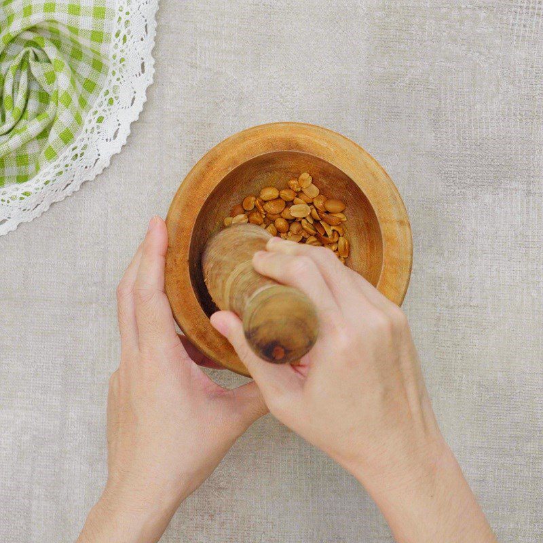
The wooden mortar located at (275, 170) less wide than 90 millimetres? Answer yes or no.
no
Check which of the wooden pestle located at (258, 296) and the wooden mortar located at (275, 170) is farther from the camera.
wooden mortar
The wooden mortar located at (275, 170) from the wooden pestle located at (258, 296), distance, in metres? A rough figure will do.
0.17
